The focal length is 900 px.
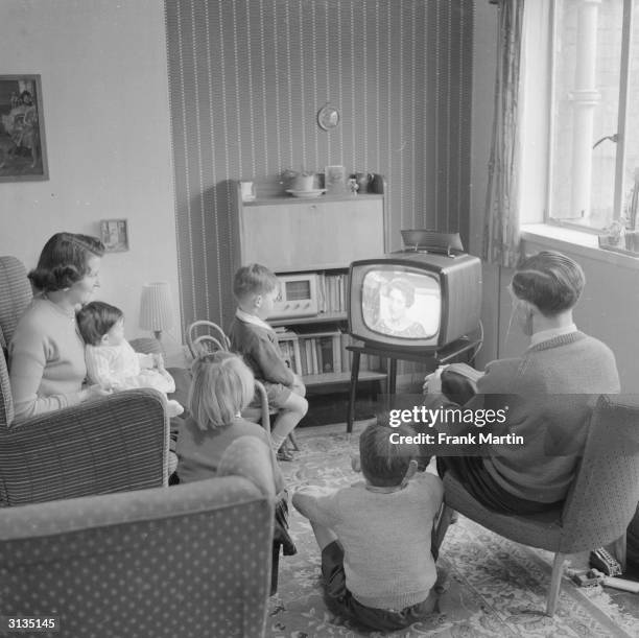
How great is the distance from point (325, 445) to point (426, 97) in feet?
7.17

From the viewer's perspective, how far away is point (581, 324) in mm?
4492

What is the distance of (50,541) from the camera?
1.44 metres

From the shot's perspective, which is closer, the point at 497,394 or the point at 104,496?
the point at 104,496

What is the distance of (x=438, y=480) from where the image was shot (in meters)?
2.94

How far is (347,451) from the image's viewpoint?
4469 mm

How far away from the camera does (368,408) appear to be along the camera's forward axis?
521 cm

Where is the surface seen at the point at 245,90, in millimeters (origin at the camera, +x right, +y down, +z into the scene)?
(-410, -1275, 5020)

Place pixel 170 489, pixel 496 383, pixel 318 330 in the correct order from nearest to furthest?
1. pixel 170 489
2. pixel 496 383
3. pixel 318 330

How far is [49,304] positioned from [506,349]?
2.92 m

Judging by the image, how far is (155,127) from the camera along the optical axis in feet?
15.6

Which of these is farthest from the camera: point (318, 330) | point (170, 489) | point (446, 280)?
point (318, 330)

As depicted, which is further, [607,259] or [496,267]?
[496,267]

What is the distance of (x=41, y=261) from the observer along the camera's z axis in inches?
127

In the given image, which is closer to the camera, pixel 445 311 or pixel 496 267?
pixel 445 311

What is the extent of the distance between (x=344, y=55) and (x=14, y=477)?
126 inches

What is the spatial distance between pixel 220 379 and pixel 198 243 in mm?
2362

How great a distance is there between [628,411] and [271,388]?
70.1 inches

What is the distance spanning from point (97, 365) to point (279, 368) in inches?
32.7

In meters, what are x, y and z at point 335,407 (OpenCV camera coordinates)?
(0.09, 0.51, 5.21)

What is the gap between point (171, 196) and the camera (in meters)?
4.88

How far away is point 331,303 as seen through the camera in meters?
5.12

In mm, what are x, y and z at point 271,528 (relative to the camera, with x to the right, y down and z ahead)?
(-81, 357, 1532)
